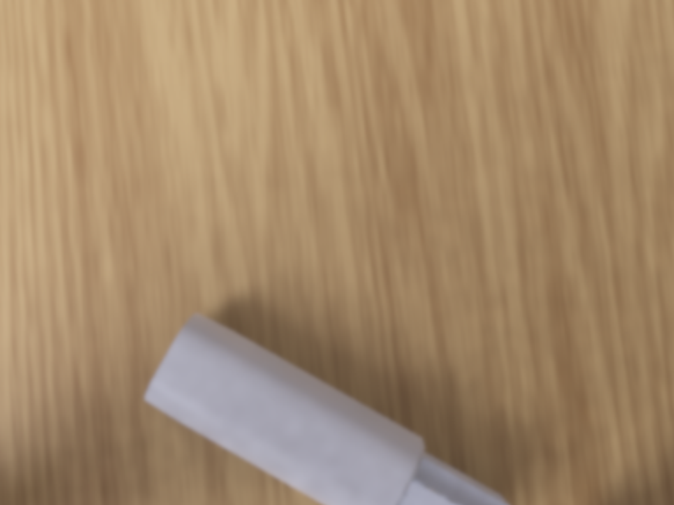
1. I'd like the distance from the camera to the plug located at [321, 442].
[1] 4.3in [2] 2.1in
[1] 4.3in
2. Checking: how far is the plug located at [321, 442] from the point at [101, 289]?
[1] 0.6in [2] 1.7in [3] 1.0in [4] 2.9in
[2] 1.7in
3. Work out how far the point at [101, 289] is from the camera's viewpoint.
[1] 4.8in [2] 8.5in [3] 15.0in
[1] 4.8in
